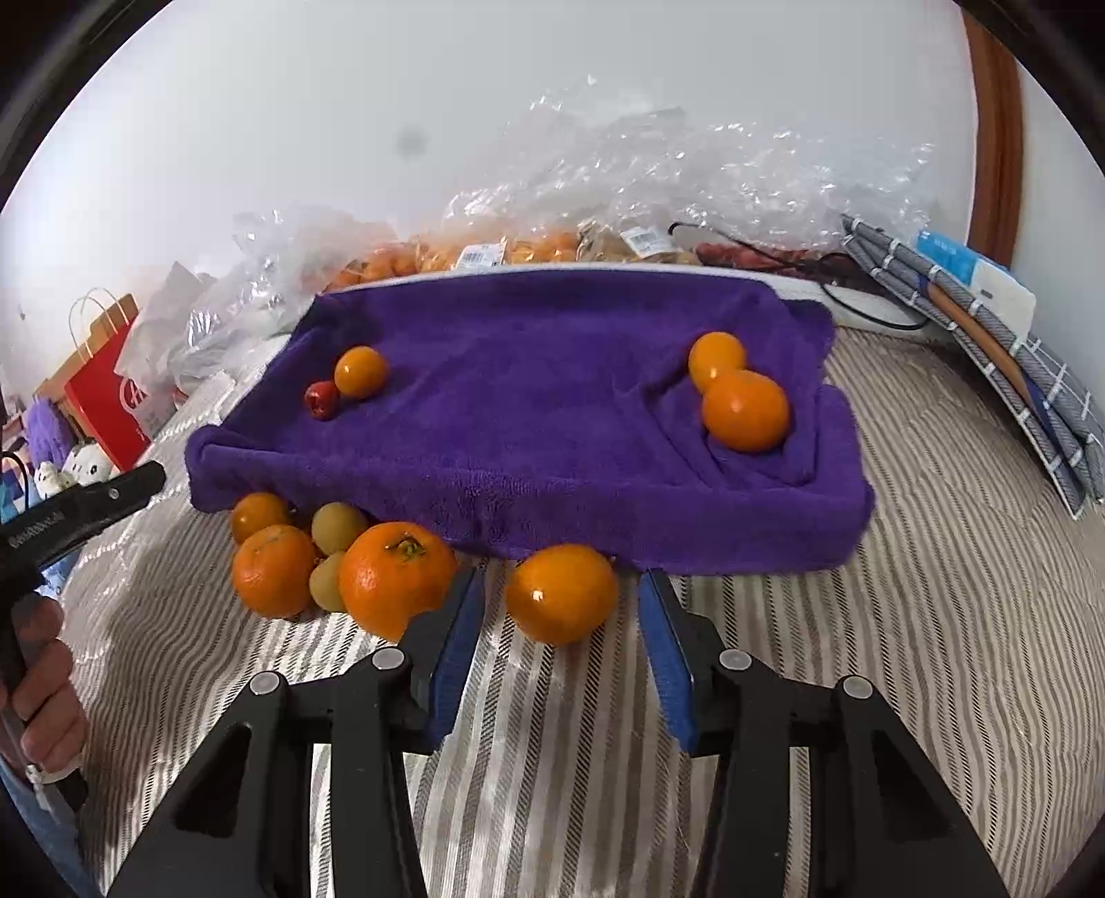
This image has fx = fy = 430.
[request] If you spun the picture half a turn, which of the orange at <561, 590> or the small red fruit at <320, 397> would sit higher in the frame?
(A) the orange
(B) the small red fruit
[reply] (A) the orange
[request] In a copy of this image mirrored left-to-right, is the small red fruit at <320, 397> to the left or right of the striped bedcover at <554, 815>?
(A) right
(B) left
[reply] (A) right
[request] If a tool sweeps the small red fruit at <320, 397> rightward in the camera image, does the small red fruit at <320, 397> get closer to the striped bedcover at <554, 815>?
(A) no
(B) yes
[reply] (B) yes
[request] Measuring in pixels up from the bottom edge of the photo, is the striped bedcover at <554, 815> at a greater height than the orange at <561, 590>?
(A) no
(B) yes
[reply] (A) no
